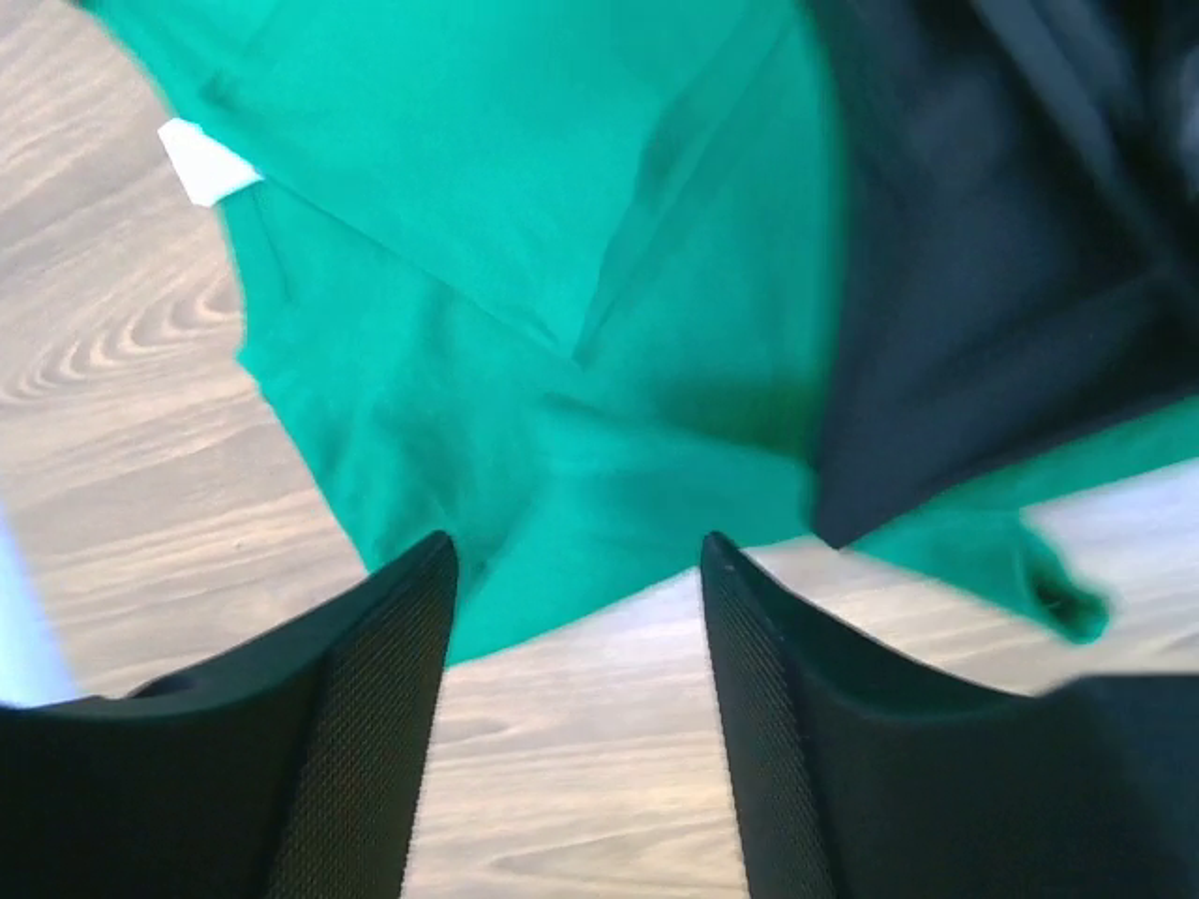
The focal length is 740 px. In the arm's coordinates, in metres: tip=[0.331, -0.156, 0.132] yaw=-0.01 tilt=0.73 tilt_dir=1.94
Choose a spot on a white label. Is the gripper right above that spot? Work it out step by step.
White label: at (214, 173)
Spot straight below the gripper: (697, 433)
Error right in the image ≈ -0.197 m
Error up in the image ≈ 0.098 m
Image right, in the arm's axes = (cos(yaw), sin(yaw)) = (cos(-0.01), sin(-0.01)) = (1.000, -0.010)
Image up, in the arm's axes = (-sin(yaw), cos(yaw)) = (0.010, 1.000)
Move = error right × image right + error up × image up = -0.197 × (1.000, -0.010) + 0.098 × (0.010, 1.000) = (-0.196, 0.100) m
Target = tip + move = (0.331, -0.156) + (-0.196, 0.100) = (0.135, -0.056) m
Length of the move = √((-0.196)² + 0.100²) = 0.220 m
Lined up (within 0.02 m)? 0.220 ≥ 0.02, so no
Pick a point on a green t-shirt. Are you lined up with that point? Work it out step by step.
Green t-shirt: at (534, 242)
Spot straight below the gripper: (697, 433)
Error right in the image ≈ -0.060 m
Error up in the image ≈ 0.067 m
Image right, in the arm's axes = (cos(yaw), sin(yaw)) = (cos(-0.01), sin(-0.01)) = (1.000, -0.010)
Image up, in the arm's axes = (-sin(yaw), cos(yaw)) = (0.010, 1.000)
Move = error right × image right + error up × image up = -0.060 × (1.000, -0.010) + 0.067 × (0.010, 1.000) = (-0.059, 0.068) m
Target = tip + move = (0.331, -0.156) + (-0.059, 0.068) = (0.272, -0.088) m
Length of the move = √((-0.059)² + 0.068²) = 0.090 m
Lined up (within 0.02 m)? 0.090 ≥ 0.02, so no
